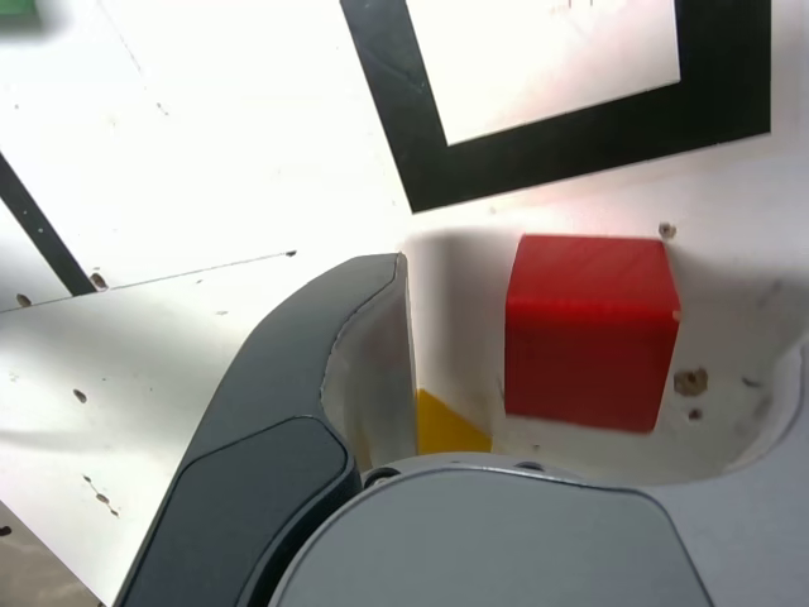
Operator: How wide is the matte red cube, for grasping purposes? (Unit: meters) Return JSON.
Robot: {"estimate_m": 0.039}
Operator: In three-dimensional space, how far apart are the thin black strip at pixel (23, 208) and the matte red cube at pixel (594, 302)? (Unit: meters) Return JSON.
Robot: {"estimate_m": 0.245}
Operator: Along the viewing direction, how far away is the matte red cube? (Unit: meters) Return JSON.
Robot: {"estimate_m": 0.118}
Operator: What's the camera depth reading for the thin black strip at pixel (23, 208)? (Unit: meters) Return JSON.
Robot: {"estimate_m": 0.222}
